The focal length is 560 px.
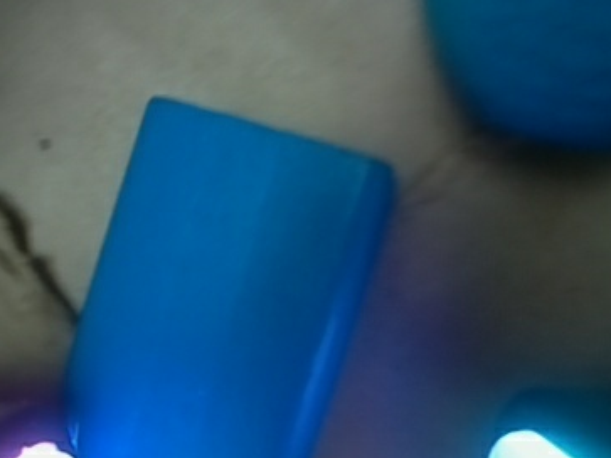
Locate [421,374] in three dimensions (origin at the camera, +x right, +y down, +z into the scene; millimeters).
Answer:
(17, 21, 81)

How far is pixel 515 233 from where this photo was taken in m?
0.081

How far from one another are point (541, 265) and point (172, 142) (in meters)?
0.055

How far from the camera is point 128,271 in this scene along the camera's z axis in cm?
7.4

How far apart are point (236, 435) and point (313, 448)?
1.4 centimetres

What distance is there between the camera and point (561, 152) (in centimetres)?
8.1

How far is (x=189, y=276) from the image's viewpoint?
0.241 ft

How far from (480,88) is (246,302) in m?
0.038

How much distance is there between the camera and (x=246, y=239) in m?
0.073

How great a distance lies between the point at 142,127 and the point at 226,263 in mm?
22

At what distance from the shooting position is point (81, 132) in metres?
0.077

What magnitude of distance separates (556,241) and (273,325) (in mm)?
42

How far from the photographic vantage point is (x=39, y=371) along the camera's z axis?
0.077 meters

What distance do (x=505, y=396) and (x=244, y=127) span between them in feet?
0.177

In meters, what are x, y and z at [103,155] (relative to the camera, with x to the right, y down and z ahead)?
(-0.028, -0.010, 0.077)

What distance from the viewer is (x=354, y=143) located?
0.078 m

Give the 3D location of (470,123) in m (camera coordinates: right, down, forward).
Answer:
(0.023, -0.015, 0.079)

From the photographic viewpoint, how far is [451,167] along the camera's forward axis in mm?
79
